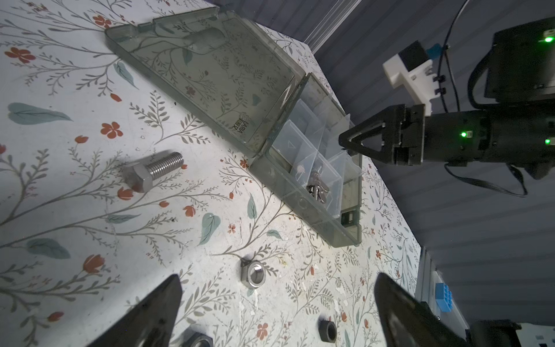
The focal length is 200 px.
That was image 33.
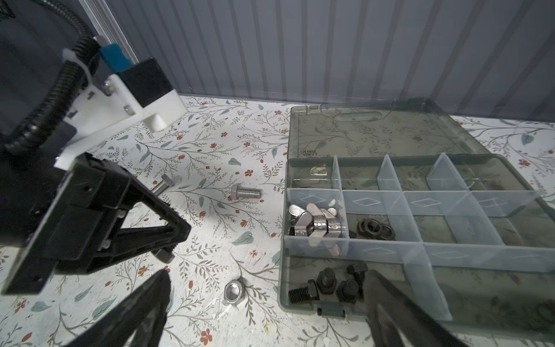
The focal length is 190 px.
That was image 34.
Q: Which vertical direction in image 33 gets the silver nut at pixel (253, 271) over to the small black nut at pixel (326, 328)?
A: Down.
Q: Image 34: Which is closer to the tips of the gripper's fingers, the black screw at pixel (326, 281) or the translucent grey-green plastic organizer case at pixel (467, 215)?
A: The black screw.
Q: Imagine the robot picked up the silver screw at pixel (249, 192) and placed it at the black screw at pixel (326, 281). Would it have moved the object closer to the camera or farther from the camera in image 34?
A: Closer.
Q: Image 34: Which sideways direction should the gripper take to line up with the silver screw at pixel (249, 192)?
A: Left.
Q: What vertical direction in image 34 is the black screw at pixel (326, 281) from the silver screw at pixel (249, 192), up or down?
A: Down.
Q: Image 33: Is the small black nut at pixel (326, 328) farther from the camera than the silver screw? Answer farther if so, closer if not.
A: Farther.
